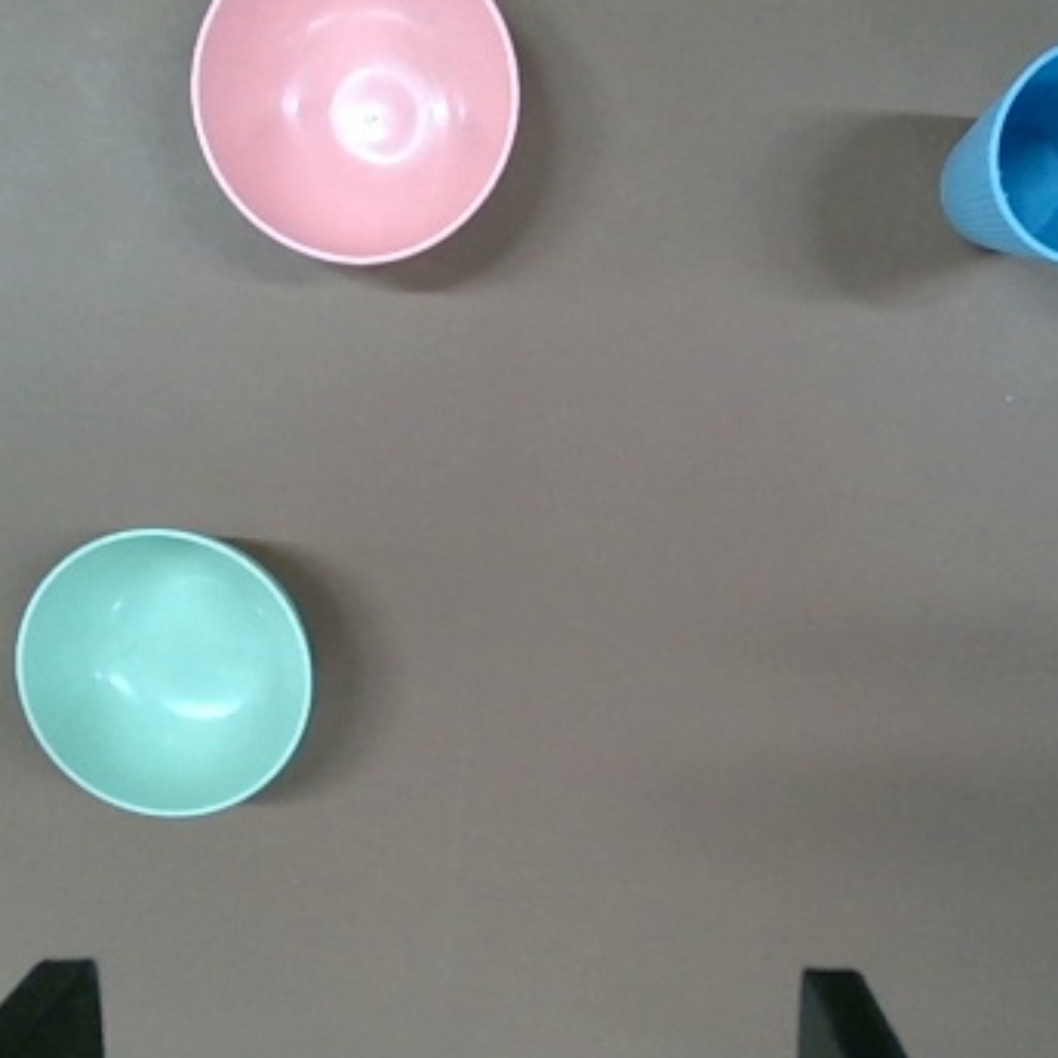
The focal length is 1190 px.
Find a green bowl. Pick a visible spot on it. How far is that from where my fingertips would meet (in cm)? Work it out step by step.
Where the fingertips would meet: at (461, 994), depth ≈ 16.4 cm
Green bowl: at (158, 662), depth ≈ 58.6 cm
Ahead = object depth - fingertip depth = 58.6 - 16.4 = 42.2 cm
Right of the fingertips ≈ -17.7 cm
Down from the fingertips ≈ -1.0 cm
Distance = sqrt(ahead^2 + right^2 + down^2) = sqrt(42.2^2 + (-17.7)^2 + (-1.0)^2) = 45.8 cm
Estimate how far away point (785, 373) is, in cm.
55.5
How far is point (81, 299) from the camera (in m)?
0.558
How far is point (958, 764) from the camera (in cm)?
58.8
